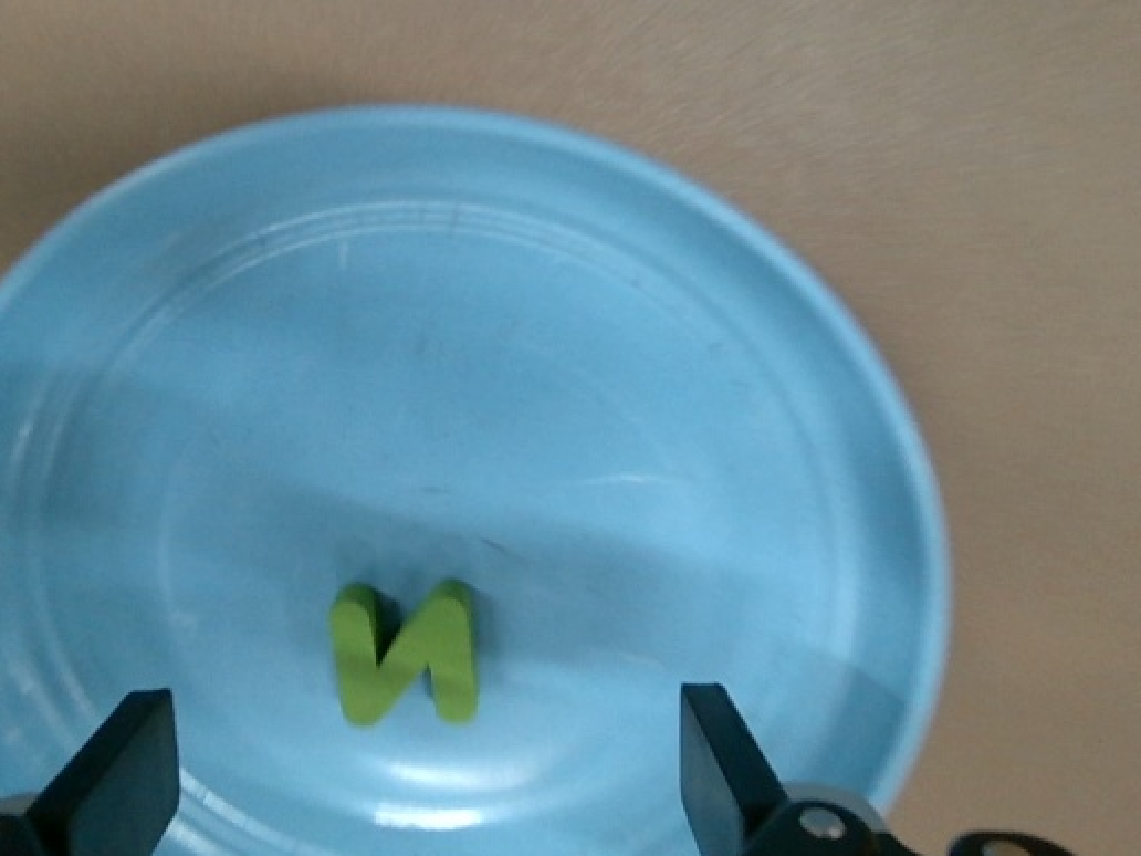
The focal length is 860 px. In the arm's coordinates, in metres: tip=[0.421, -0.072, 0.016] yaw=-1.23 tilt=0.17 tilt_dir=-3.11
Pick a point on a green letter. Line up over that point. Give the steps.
Green letter: at (432, 642)
Where the gripper would land: (435, 664)
Error right in the image ≈ 0.000 m
Error up in the image ≈ 0.005 m
Image right, in the arm's axes = (cos(yaw), sin(yaw)) = (cos(-1.23), sin(-1.23)) = (0.334, -0.942)
Image up, in the arm's axes = (-sin(yaw), cos(yaw)) = (0.942, 0.334)
Move = error right * image right + error up * image up = 0.000 * (0.334, -0.942) + 0.005 * (0.942, 0.334) = (0.005, 0.002) m
Goal = tip + move = (0.421, -0.072) + (0.005, 0.002) = (0.426, -0.070) m
Length of the move = sqrt(0.005^2 + 0.002^2) = 0.005 m
Lined up to begin with (within 0.02 m)? 0.005 < 0.02, so yes
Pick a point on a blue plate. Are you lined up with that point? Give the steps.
Blue plate: at (399, 350)
Where the gripper would land: (435, 664)
Error right in the image ≈ -0.007 m
Error up in the image ≈ 0.065 m
Image right, in the arm's axes = (cos(yaw), sin(yaw)) = (cos(-1.23), sin(-1.23)) = (0.334, -0.942)
Image up, in the arm's axes = (-sin(yaw), cos(yaw)) = (0.942, 0.334)
Move = error right * image right + error up * image up = -0.007 * (0.334, -0.942) + 0.065 * (0.942, 0.334) = (0.059, 0.028) m
Goal = tip + move = (0.421, -0.072) + (0.059, 0.028) = (0.480, -0.044) m
Length of the move = sqrt(0.059^2 + 0.028^2) = 0.065 m
Lined up (within 0.02 m)? 0.065 >= 0.02, so no
